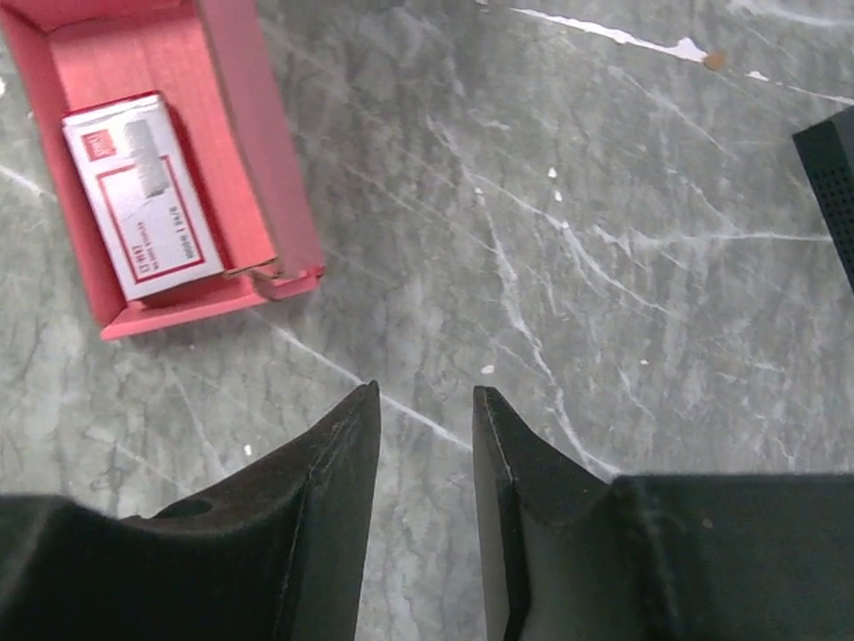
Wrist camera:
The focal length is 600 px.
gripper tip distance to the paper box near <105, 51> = 20 centimeters
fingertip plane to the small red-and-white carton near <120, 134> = 12 centimeters
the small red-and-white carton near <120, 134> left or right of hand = left
